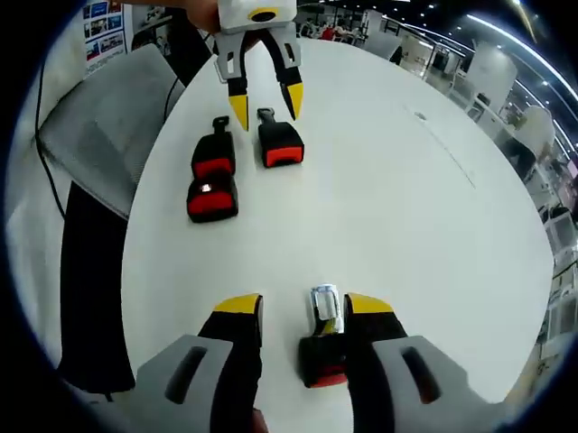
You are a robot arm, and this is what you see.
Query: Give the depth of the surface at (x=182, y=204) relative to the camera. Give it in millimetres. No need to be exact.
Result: 188
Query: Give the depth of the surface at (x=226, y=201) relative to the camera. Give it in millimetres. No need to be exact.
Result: 174
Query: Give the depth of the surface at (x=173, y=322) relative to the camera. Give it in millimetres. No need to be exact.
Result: 122
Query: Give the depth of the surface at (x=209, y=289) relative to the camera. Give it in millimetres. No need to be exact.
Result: 145
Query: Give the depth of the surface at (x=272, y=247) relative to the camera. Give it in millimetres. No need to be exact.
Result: 172
